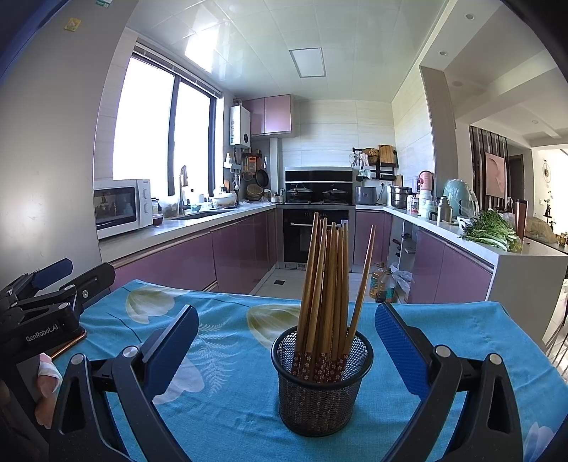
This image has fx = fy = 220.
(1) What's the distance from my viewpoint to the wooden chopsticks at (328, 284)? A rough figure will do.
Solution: 0.2 m
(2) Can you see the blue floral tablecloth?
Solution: yes
